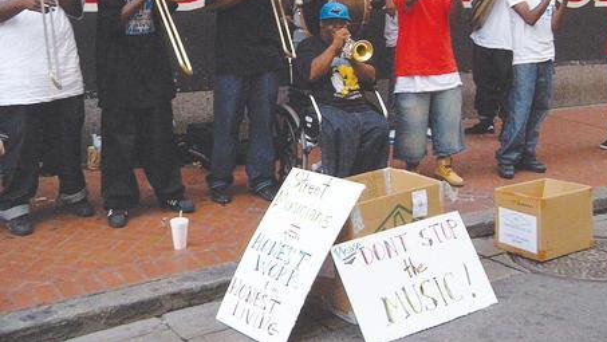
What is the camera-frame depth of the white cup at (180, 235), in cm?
463.3
